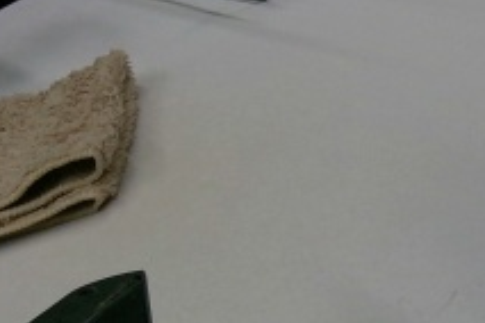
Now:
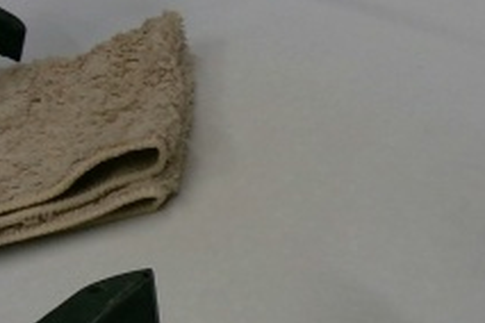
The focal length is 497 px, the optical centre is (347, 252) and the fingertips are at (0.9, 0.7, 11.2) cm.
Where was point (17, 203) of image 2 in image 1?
out of view
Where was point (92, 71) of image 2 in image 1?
[50, 103]
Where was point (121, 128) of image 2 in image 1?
[68, 145]
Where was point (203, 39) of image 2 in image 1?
[149, 73]
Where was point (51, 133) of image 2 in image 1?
[12, 154]
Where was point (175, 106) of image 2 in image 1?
[113, 125]
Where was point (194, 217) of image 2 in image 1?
[127, 214]
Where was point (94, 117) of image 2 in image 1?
[47, 138]
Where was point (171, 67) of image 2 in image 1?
[113, 94]
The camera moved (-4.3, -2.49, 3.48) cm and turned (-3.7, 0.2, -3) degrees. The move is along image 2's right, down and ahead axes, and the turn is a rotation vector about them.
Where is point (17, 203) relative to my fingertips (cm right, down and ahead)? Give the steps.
Match in image 1: out of view, so can't triangulate
Depth ≈ 20.4 cm
Right of the camera ≈ -13.7 cm
Down from the camera ≈ -2.0 cm
Offset = (right, down, depth) - fingertips = (-13.7, -2.0, 20.4) - (0.9, 0.7, 11.2) = (-14.6, -2.7, 9.2) cm
Between the fingers? no
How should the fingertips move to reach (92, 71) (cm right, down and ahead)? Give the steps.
Match in image 1: (50, 103)
Lens distortion: small
With the camera's turn undone = (50, 103) rotated by (3.7, -0.2, 3) degrees = (50, 51)
Parallax in x = 50 - 92 = -42 px
Pixels from centre = 50 - 347 = -297 px
Depth = (focal length · move right - pixels from centre · move ahead) / parallax = (497 · (-4.3) - (-297) · 3.48) / (-42) = (-2137.1 - (-1033.56)) / (-42) = -1103.54 / (-42) = 26.3 cm
Right of the camera ≈ -13.6 cm
Down from the camera ≈ -9.7 cm
Offset = (right, down, depth) - fingertips = (-13.6, -9.7, 26.3) - (0.9, 0.7, 11.2) = (-14.5, -10.4, 15.1) cm
Between the fingers? no
